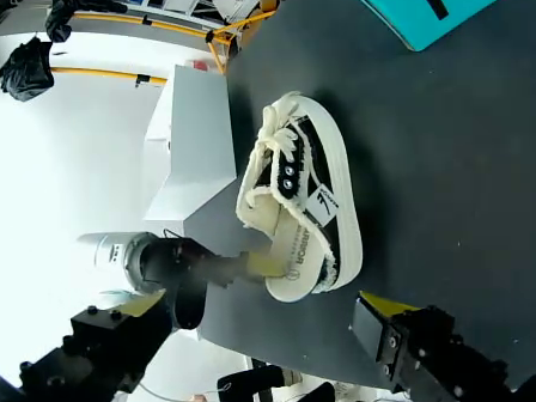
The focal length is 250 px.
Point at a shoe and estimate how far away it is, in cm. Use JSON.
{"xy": [300, 206], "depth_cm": 24.2}
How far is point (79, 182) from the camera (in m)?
1.33
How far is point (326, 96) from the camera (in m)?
0.32
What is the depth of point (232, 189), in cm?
52.7
